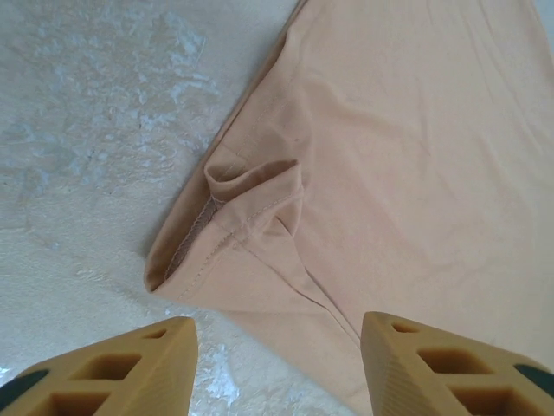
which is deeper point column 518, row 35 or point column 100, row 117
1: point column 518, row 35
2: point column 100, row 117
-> 1: point column 518, row 35
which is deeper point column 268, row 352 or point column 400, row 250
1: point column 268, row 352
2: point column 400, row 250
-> 2: point column 400, row 250
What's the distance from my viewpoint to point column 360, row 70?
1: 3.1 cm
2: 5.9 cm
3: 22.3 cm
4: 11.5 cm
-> 3: 22.3 cm
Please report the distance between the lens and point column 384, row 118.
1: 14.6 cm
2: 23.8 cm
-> 2: 23.8 cm
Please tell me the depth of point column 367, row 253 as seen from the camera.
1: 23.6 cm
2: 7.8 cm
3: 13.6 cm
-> 1: 23.6 cm
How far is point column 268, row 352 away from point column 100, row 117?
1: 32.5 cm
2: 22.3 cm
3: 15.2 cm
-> 3: 15.2 cm
